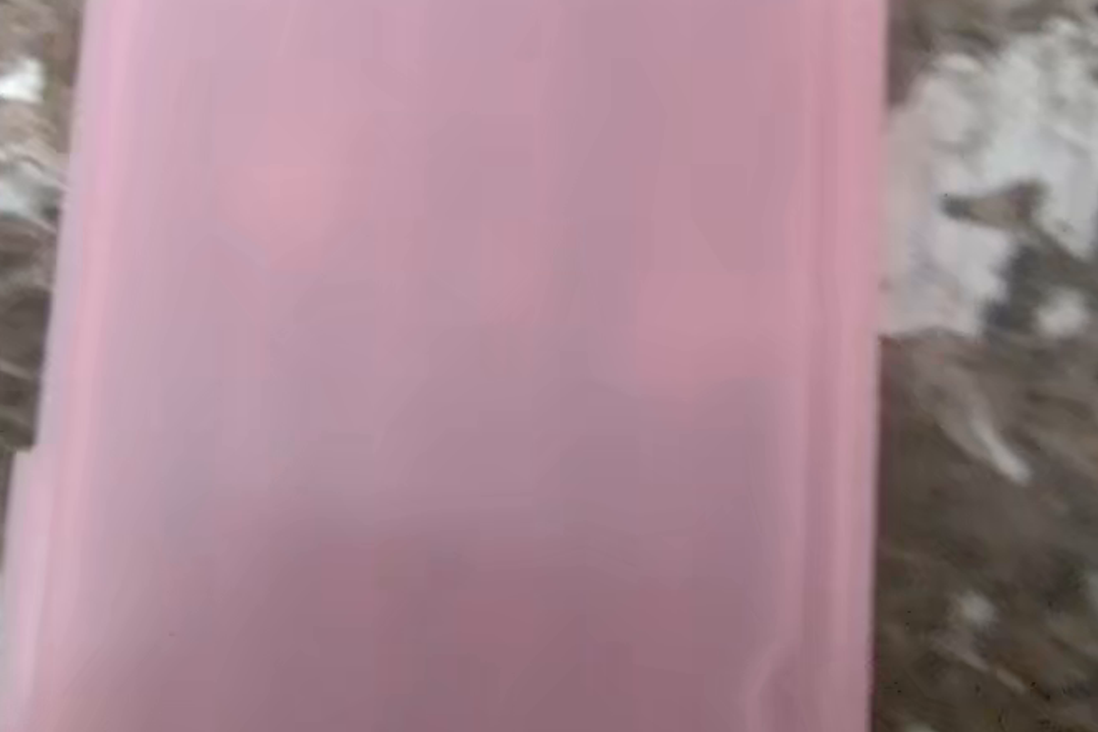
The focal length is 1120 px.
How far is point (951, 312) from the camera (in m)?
0.11
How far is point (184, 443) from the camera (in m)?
0.10
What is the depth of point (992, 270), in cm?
10.5
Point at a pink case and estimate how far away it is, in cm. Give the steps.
Pixel: (439, 560)
Edge pixels: (59, 291), (873, 315)
Size in the image = √((873 - 59)² + (315 - 291)²) = 814 px
True size ≈ 7.8 cm
Depth = focal length × true size / size in the image = 1120 × 7.8 / 814 = 10.7 cm
